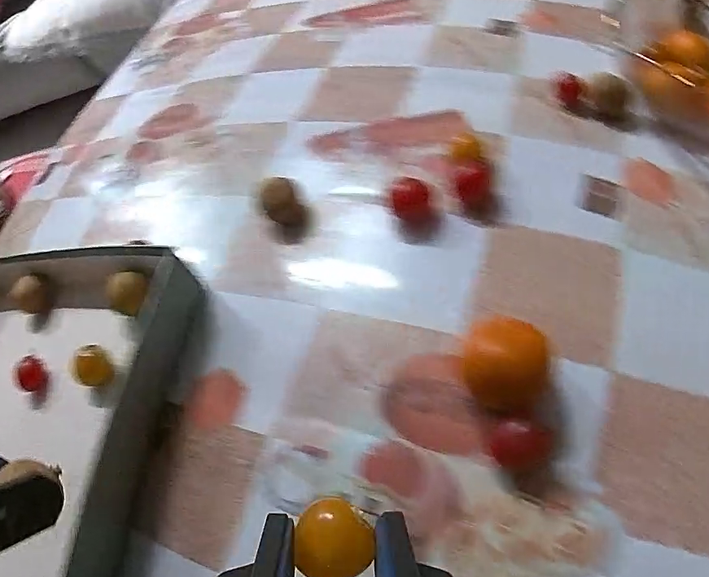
Of point <521, 401> and point <435, 182>, nearest the camera position is point <521, 401>.
Of point <593, 141> and point <305, 146>, nearest the camera position is point <593, 141>.
Of point <2, 318> and point <76, 552>, nearest the camera position is point <76, 552>.
The camera's distance to point <204, 135> comes out to 33 cm.
Going straight from point <2, 318> to point <521, 401> covers 34 cm.
